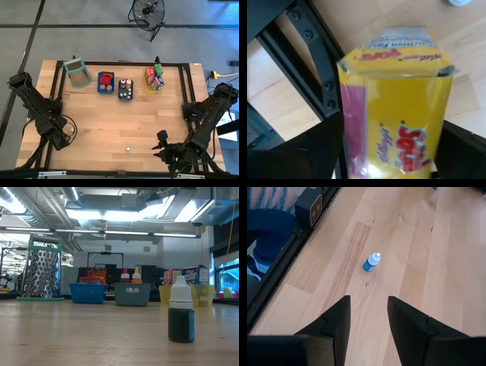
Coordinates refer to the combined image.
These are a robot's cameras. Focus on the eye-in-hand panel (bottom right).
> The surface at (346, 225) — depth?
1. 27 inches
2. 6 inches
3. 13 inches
3.
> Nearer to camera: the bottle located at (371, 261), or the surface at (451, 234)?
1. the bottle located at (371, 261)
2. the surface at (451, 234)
1.
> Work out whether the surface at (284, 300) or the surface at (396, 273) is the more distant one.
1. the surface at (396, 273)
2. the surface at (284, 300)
1.
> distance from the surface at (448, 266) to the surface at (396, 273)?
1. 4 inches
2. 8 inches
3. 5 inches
3.
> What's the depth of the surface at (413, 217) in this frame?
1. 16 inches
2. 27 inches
1.
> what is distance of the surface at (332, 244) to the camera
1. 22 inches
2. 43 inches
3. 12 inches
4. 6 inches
3.
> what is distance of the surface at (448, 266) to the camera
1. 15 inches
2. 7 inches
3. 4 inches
1.
